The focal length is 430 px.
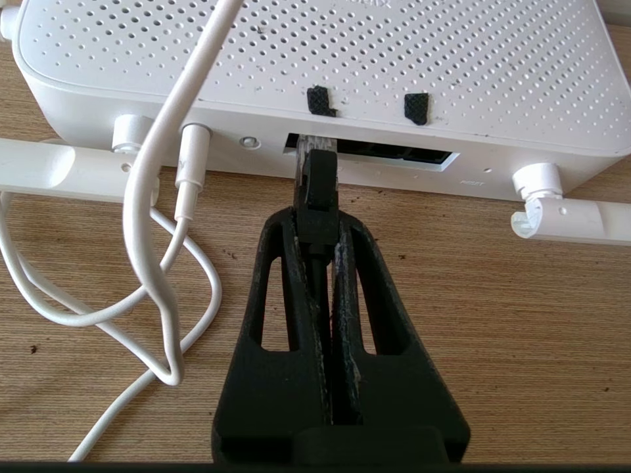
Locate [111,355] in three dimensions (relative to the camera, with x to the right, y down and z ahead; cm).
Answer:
(-5.8, 3.3, 11.5)

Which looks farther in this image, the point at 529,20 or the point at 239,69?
the point at 529,20

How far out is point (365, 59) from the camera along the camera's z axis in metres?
0.13

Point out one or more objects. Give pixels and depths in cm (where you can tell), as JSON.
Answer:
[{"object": "ethernet cable", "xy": [317, 190]}, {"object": "router", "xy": [328, 59], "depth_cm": 12.7}]

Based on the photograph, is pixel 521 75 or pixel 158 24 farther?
pixel 521 75

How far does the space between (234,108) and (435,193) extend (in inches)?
3.21

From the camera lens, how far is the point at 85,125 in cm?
12.1

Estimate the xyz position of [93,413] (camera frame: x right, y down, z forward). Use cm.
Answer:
(-6.0, 4.7, 10.8)

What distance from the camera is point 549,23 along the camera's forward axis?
0.15m

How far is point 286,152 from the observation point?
13.4 cm

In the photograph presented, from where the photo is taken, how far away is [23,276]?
0.11 m

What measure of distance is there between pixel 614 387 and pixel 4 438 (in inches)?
7.17

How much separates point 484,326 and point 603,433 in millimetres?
47

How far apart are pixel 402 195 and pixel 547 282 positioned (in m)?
0.06

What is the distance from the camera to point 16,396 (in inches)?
4.15

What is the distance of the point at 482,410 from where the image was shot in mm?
134

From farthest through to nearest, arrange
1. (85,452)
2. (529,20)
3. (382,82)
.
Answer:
(529,20)
(382,82)
(85,452)

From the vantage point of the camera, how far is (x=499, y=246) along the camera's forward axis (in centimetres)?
15.7
